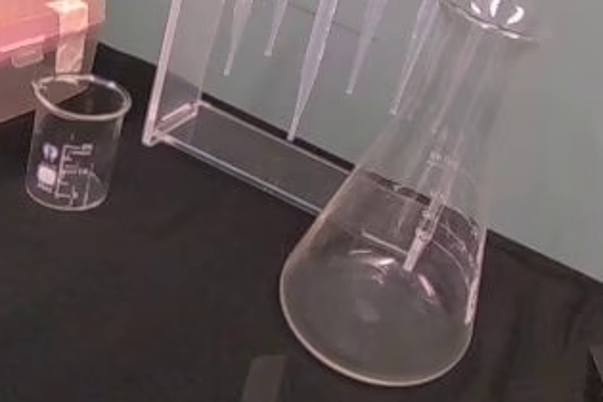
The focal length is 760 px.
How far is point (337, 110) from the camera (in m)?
0.714
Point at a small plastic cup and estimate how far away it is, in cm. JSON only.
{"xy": [83, 108], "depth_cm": 33.8}
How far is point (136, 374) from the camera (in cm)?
26.8
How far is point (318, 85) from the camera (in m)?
0.706
